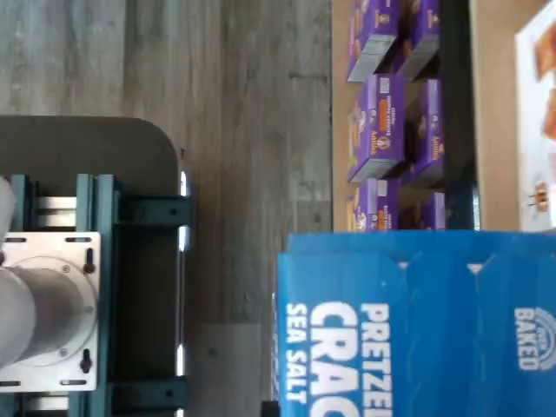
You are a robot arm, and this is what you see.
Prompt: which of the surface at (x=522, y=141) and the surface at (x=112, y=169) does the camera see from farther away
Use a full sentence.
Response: Between the surface at (x=522, y=141) and the surface at (x=112, y=169), the object deeper in the scene is the surface at (x=112, y=169).

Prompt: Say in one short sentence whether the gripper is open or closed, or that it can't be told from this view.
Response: The gripper's fingers can't be made out, so it isn't clear whether it is open or closed.

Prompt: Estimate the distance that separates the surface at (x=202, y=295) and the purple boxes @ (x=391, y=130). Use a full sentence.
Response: The vector from the surface at (x=202, y=295) to the purple boxes @ (x=391, y=130) has a length of 493 millimetres.

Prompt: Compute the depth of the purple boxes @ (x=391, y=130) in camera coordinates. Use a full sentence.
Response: The purple boxes @ (x=391, y=130) have a depth from the camera of 824 millimetres.

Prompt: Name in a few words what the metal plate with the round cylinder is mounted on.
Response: a dark teal metal frame

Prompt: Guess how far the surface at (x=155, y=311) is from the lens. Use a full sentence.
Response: Seen from the camera, the surface at (x=155, y=311) lies at a depth of 711 millimetres.

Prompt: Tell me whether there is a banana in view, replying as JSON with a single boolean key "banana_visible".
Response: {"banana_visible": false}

